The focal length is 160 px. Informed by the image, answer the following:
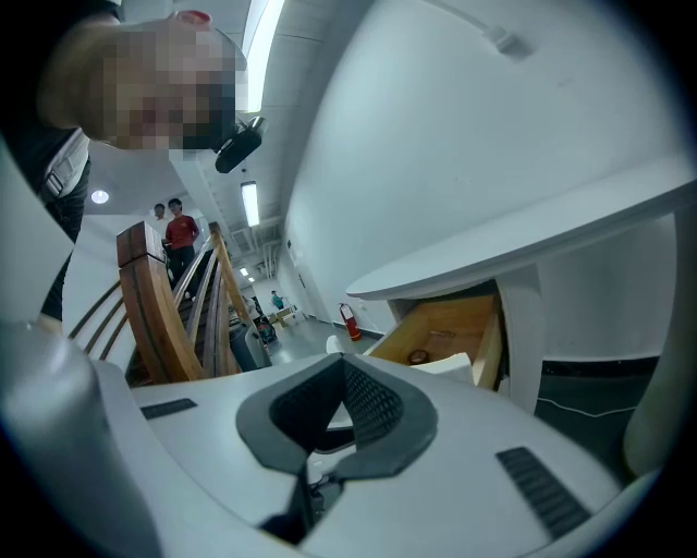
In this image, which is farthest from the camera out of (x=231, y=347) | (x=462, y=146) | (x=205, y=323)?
(x=231, y=347)

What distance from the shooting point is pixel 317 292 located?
2.84m

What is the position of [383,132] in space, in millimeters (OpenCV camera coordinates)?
(191, -780, 717)

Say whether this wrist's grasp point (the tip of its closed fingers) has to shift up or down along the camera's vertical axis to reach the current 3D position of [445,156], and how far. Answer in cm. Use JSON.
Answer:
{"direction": "up", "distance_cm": 55.6}

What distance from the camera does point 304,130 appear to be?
1.30 metres

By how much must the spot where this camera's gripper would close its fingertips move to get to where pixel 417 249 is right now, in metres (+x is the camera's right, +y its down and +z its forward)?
(0.390, -0.204, 0.763)

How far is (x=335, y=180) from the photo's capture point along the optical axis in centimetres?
122.9

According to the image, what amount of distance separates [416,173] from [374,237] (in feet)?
1.70

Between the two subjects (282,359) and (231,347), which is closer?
(231,347)

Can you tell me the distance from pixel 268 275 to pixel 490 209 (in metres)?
5.23

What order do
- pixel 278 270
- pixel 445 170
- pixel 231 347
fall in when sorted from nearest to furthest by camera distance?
pixel 445 170
pixel 231 347
pixel 278 270

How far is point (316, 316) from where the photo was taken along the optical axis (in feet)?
11.98

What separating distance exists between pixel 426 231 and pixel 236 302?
99.49 inches

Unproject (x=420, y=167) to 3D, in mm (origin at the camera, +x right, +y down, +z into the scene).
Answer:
(340, -513, 658)

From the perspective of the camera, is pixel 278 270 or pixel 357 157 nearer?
pixel 357 157

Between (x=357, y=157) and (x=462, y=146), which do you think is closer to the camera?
(x=462, y=146)

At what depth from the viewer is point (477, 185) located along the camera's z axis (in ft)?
1.62

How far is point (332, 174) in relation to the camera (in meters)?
1.24

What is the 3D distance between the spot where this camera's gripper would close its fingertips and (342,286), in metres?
1.78

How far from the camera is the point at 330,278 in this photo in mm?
2110

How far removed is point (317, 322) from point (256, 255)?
2.56 metres

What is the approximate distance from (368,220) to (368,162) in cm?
38.1

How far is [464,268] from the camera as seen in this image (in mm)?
146

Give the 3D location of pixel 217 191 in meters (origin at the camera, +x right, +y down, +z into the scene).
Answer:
(-1.854, -1.199, 1.807)

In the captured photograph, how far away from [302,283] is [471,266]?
3580 mm

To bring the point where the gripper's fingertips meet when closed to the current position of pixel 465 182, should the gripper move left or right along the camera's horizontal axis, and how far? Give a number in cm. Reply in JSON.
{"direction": "right", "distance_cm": 47.7}

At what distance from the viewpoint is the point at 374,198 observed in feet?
3.25
